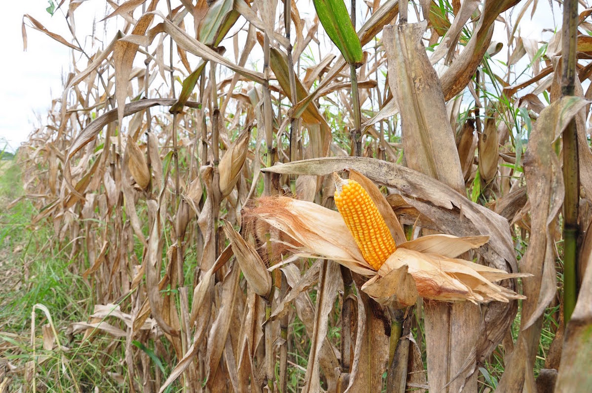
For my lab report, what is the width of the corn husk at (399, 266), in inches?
Roughly 5.4 inches.
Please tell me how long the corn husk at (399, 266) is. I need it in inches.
Roughly 15.3 inches.
